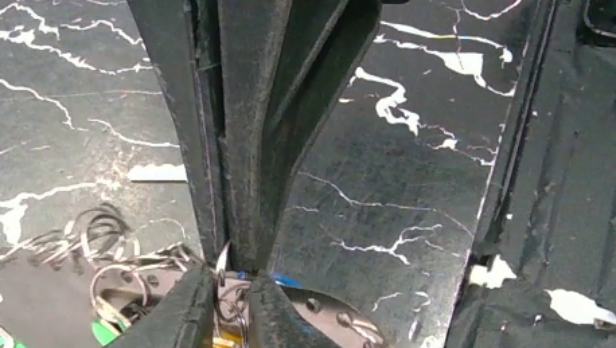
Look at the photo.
1. Estimate the true distance between the spot at pixel <121, 284> and the spot at pixel <459, 106>. (in m)
Somewhere around 0.175 meters.
2. I want the depth gap: how far behind the spot at pixel <160, 74> is the spot at pixel <121, 284> (m)?
Just about 0.047 meters.
3. Where along the depth axis is the spot at pixel <291, 30>, counting from the camera (m)?
It's roughly 0.132 meters from the lens.
4. Camera-to-spot at pixel <404, 54> range (m)?
0.291 meters, roughly.
